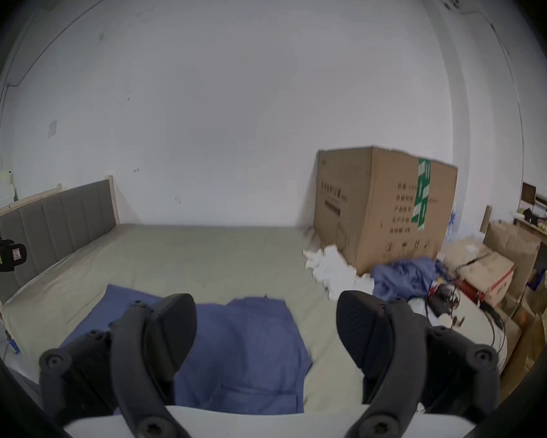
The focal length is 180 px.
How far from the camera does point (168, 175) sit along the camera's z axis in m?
1.057

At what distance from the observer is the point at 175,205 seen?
3.677 feet

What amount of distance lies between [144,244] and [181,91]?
3.175 ft

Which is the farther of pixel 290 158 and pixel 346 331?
pixel 290 158

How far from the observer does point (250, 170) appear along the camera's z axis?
1088mm

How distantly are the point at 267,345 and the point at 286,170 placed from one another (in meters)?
0.949

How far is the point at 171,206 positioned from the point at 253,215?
0.575 m

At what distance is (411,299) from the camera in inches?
19.55

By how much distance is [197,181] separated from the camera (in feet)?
3.557

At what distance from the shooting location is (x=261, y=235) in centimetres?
104.7

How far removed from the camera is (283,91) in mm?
935

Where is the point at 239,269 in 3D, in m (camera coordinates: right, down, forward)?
(-0.134, 0.204, 0.708)

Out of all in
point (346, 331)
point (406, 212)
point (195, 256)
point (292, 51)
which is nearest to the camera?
point (346, 331)

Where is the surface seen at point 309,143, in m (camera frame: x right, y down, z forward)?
(0.223, -0.463, 1.053)

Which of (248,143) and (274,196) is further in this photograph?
(274,196)

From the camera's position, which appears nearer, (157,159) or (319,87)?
(319,87)

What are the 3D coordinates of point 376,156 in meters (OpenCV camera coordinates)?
(0.329, -0.194, 0.501)

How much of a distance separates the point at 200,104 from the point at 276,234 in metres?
0.939

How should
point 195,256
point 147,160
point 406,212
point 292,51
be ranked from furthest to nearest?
point 147,160, point 292,51, point 195,256, point 406,212

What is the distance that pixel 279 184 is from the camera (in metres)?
1.127

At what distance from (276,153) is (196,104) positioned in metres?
0.605

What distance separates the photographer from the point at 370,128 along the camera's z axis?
1.026m

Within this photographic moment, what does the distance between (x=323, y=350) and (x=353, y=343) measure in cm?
39.4
